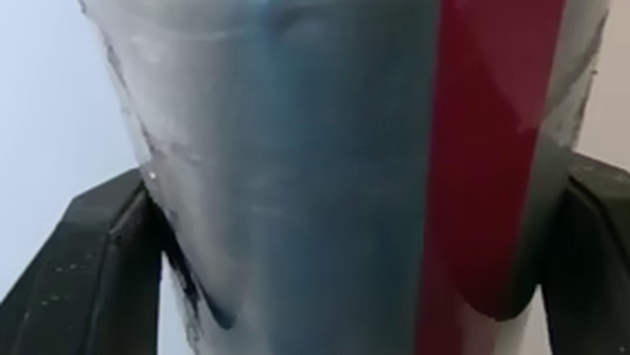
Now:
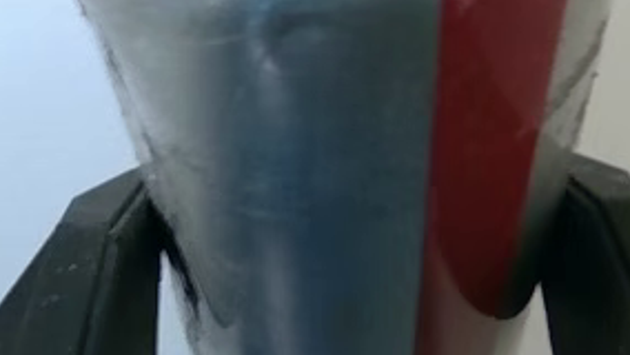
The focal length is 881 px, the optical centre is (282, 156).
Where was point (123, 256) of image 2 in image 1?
on the gripper
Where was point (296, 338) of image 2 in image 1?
on the gripper
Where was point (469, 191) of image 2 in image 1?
on the gripper
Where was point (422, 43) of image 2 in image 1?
on the gripper
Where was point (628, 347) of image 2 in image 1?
on the gripper
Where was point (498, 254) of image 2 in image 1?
on the gripper
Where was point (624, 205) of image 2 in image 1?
on the gripper
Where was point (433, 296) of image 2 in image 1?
on the gripper
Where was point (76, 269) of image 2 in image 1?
on the gripper
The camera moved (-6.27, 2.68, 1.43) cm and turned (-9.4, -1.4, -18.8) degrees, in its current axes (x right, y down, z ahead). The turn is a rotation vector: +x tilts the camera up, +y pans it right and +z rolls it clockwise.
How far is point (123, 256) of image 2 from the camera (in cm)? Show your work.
In image 1: it moves with the camera, so can't triangulate
Estimated depth ≈ 9.8 cm
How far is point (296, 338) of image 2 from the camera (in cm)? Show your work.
In image 1: it moves with the camera, so can't triangulate
Estimated depth ≈ 9.9 cm
